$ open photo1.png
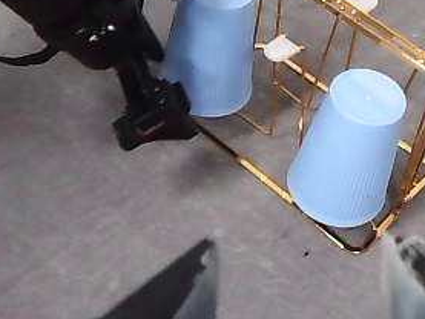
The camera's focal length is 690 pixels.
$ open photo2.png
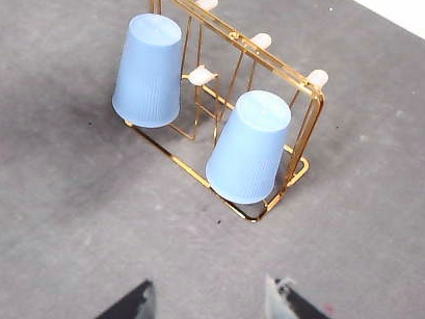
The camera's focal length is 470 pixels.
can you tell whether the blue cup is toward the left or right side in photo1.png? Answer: Right.
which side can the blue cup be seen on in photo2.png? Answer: Left.
